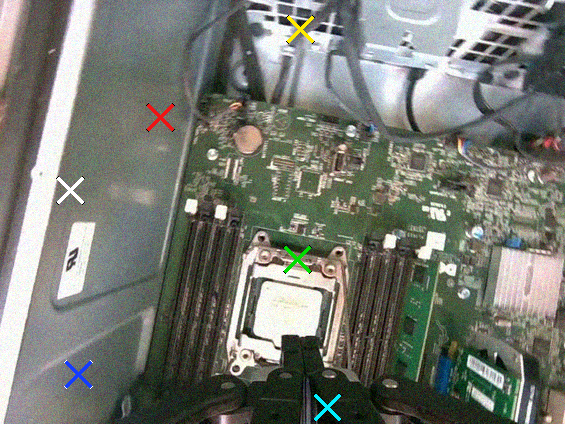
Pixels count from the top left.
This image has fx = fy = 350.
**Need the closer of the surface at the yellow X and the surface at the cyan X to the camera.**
the surface at the cyan X

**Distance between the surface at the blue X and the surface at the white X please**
3.7 inches

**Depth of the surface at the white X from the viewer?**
5.0 inches

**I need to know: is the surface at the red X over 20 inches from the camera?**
no

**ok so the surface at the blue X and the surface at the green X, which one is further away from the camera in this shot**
the surface at the green X

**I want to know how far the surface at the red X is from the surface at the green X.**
4.9 inches

